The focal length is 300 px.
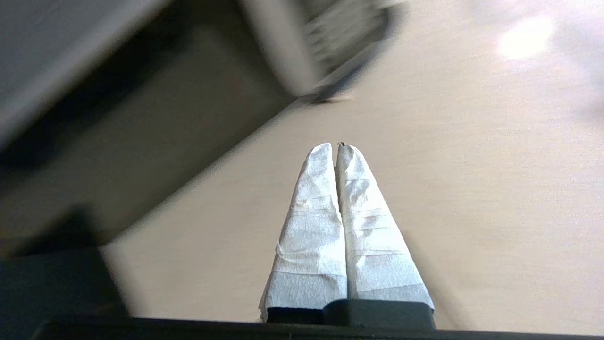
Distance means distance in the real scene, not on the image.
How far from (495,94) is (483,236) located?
0.597 ft

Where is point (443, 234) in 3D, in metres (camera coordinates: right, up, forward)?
(0.178, -0.081, 0.385)

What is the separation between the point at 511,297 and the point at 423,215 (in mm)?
135

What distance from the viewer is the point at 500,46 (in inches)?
15.47

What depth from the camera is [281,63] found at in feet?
1.03

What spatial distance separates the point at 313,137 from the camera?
0.41m

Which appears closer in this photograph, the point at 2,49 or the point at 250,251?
the point at 2,49

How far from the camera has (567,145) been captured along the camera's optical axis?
360mm

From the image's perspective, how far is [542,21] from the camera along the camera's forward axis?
38.7 cm

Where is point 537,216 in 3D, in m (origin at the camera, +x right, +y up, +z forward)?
(0.280, -0.054, 0.359)

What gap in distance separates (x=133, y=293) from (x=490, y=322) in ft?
1.59

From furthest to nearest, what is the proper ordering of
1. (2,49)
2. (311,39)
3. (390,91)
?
(390,91), (311,39), (2,49)

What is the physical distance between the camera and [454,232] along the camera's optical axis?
381 mm

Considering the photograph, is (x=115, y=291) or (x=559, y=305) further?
(x=115, y=291)

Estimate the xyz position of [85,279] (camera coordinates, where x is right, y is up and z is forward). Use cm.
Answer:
(-32.2, -16.0, 44.3)

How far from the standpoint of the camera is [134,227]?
458 millimetres

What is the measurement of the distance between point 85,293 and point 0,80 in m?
0.36

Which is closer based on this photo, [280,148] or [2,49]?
[2,49]

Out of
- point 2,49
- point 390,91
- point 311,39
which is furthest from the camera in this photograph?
point 390,91

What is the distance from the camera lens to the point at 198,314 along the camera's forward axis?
42.2 cm

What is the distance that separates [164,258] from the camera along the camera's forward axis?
0.44 metres

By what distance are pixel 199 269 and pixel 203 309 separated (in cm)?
5.5

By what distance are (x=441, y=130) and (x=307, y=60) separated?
0.658 feet
